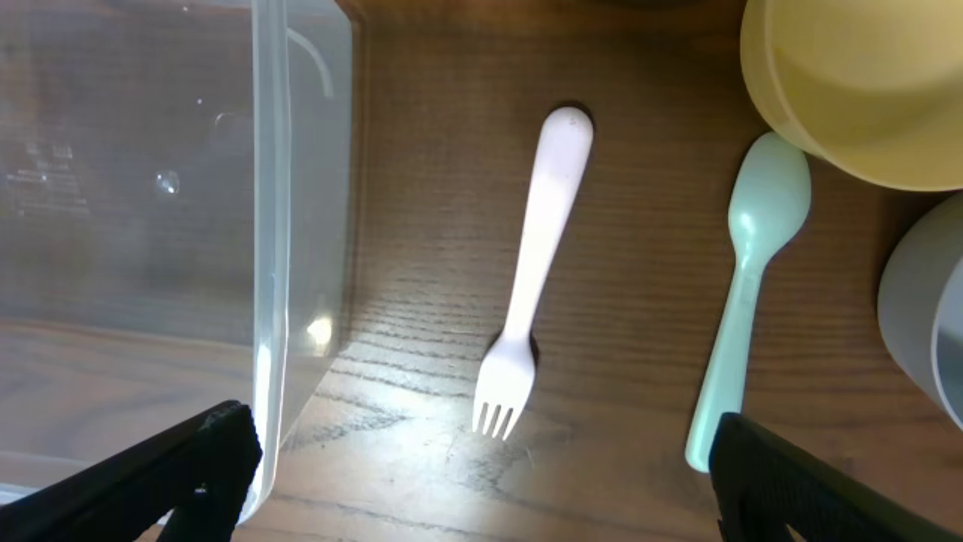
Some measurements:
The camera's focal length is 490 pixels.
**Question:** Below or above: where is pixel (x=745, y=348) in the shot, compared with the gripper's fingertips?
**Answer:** above

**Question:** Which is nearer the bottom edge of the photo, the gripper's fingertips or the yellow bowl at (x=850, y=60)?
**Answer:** the gripper's fingertips

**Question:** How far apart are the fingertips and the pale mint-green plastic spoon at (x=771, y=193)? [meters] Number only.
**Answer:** 0.177

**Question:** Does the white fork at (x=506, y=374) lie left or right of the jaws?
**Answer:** right

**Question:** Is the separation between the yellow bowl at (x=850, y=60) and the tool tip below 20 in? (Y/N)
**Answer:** Y

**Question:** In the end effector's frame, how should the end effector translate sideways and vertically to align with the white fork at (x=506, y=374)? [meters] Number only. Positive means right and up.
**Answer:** (0.013, -0.067)

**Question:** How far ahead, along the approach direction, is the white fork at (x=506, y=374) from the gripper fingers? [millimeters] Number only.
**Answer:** 114

